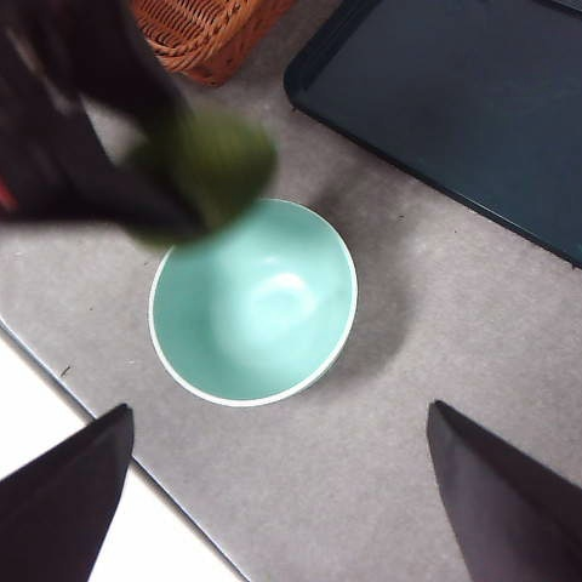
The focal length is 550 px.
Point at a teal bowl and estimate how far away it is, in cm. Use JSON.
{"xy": [252, 303], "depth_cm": 35.1}
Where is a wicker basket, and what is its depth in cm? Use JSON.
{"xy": [201, 39], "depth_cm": 35.9}
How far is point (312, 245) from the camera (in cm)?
32.4
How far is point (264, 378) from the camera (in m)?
0.315
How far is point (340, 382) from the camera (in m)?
0.328
